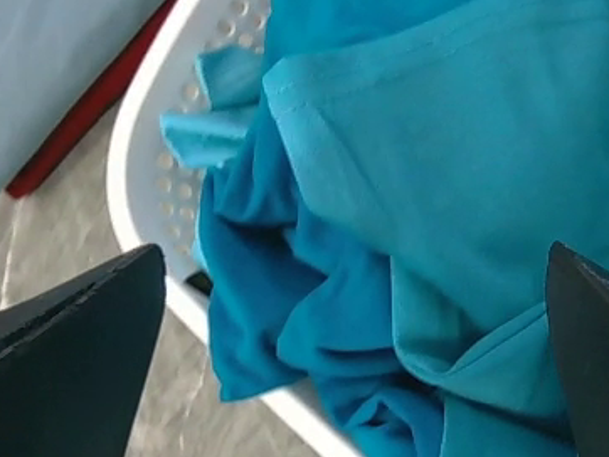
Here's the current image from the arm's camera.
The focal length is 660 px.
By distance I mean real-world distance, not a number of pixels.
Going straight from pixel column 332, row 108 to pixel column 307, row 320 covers 68 millimetres.
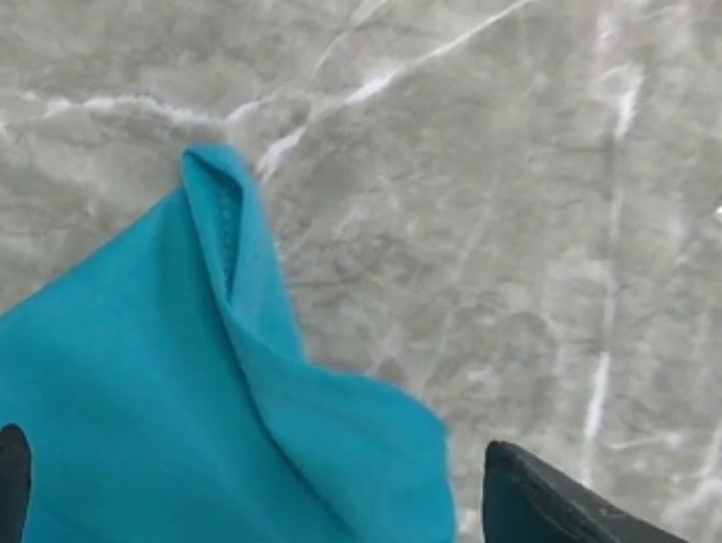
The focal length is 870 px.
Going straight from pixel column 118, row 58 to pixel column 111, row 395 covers 95 millimetres.
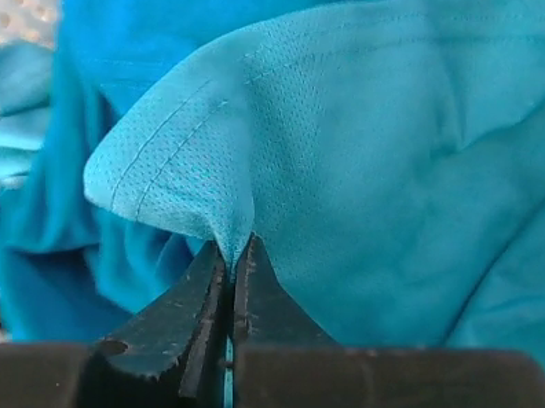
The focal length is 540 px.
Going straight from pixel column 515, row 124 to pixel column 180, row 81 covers 130 millimetres.
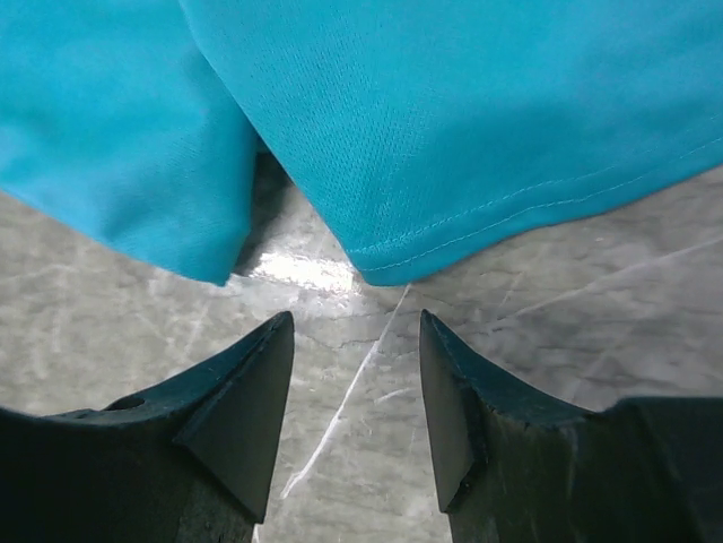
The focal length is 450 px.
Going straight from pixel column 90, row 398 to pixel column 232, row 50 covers 207 millimetres.
